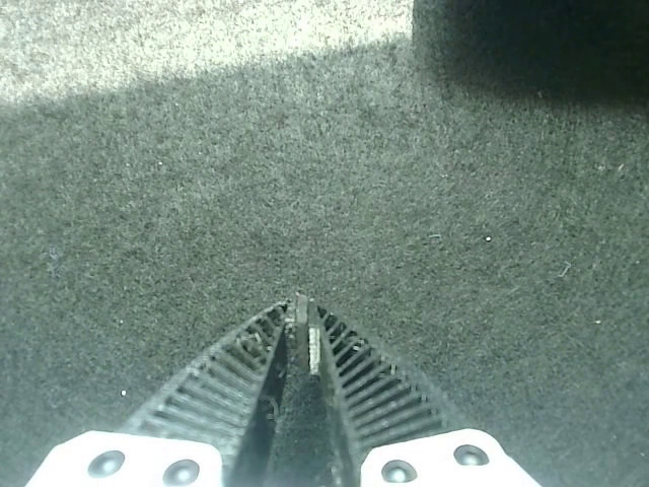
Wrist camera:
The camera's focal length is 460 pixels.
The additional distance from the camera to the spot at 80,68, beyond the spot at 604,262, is 0.9 inches.
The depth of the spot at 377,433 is 3.3 inches.
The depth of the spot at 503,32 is 5.7 inches.
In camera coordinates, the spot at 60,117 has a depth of 6.1 inches.
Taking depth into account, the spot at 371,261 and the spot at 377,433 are 2.5 inches apart.
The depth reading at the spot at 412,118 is 5.6 inches.
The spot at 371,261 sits 5.5 inches from the camera.
